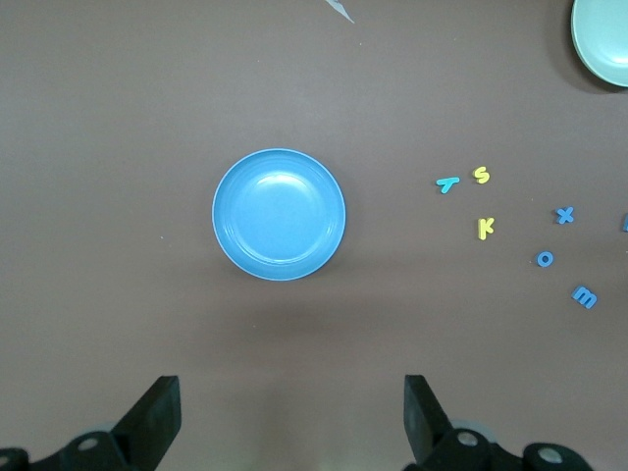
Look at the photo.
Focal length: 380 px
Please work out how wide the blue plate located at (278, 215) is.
around 19.5 centimetres
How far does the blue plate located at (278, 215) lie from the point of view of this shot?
around 58.0 centimetres
